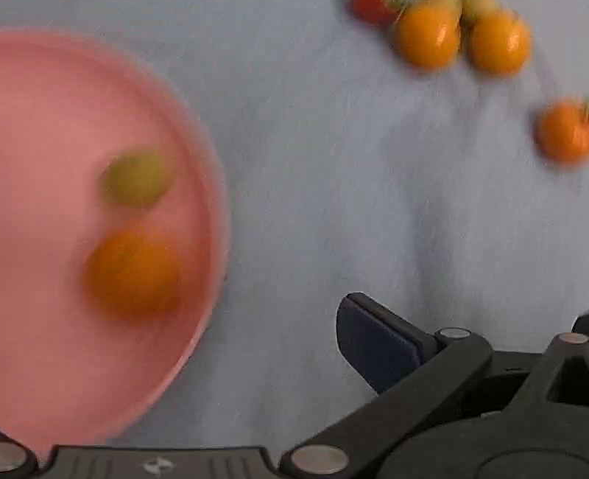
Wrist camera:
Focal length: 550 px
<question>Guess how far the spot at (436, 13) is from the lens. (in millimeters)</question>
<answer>About 282 mm</answer>
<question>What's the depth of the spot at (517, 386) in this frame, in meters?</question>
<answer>About 0.094 m</answer>
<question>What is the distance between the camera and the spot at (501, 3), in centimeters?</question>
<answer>About 32.8 cm</answer>
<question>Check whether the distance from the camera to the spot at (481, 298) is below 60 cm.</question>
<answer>Yes</answer>
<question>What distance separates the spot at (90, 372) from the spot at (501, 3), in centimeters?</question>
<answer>About 32.9 cm</answer>
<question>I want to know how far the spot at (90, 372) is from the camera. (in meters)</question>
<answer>About 0.211 m</answer>
